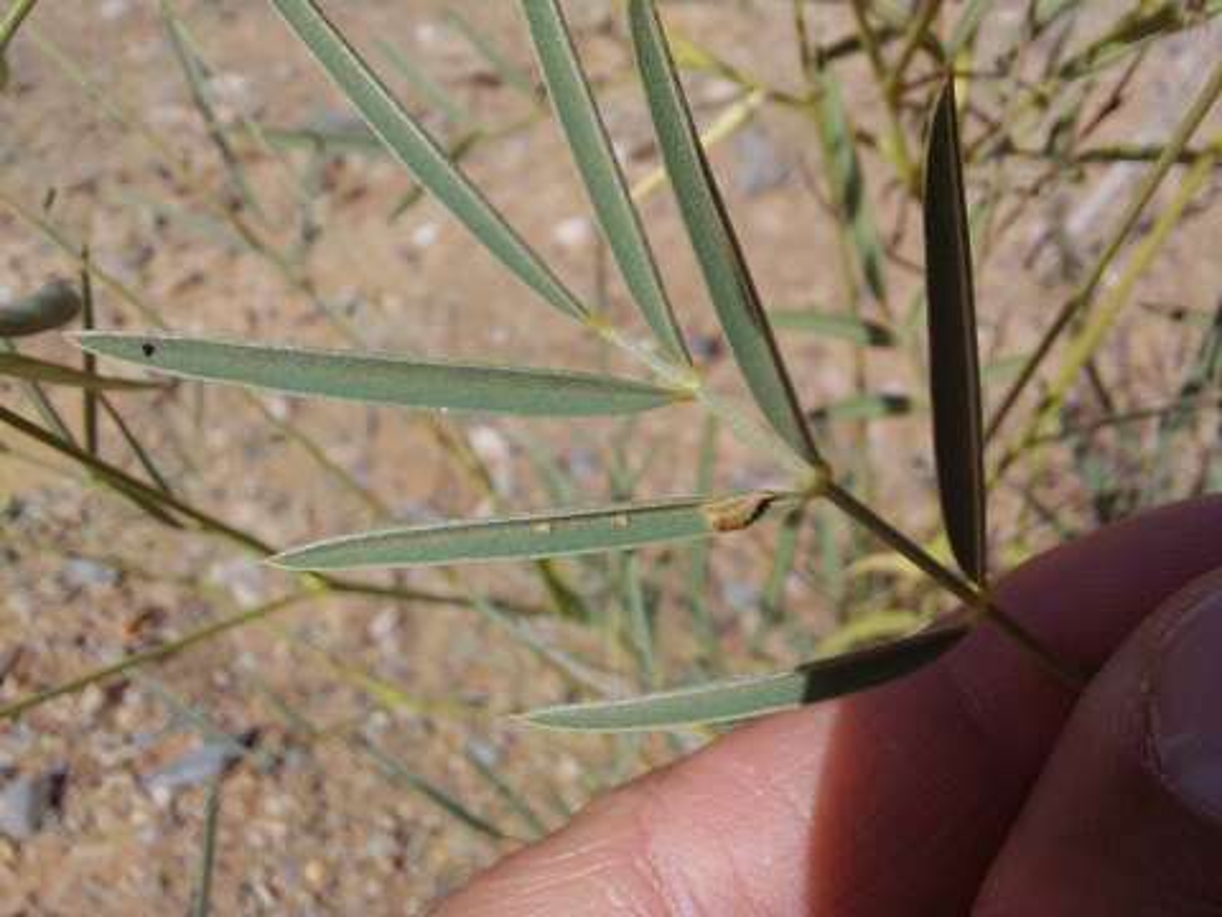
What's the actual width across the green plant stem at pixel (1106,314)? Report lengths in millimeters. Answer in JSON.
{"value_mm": 2}
